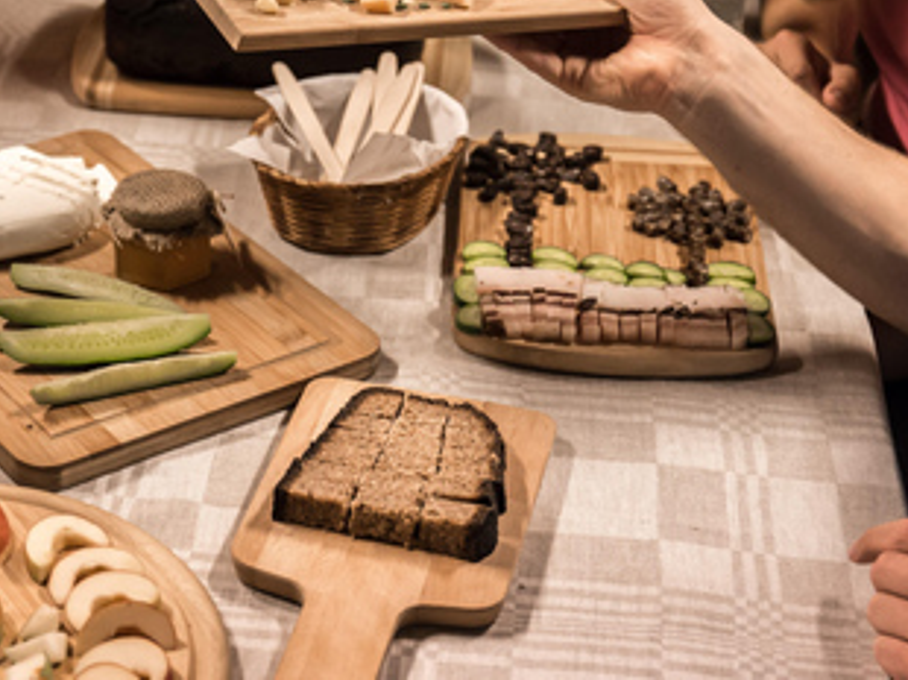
Input: Please compute the straight-line distance between the wicker basket @ column 352, row 206 and the dark bread loaf @ column 183, row 24.
a. 0.49 m
b. 0.27 m
Output: b. 0.27 m
Input: The sliced cucumber @ column 103, row 341: how long?
a. 0.08 m
b. 0.14 m
Output: b. 0.14 m
Input: Can you tell me which is farther away, the dark bread loaf @ column 183, row 24 or the sliced cucumber @ column 103, row 341?
a. the sliced cucumber
b. the dark bread loaf
Output: b. the dark bread loaf
Input: distance camera the wooden plate @ column 112, row 423
a. 1.41 m
b. 2.80 m
Output: a. 1.41 m
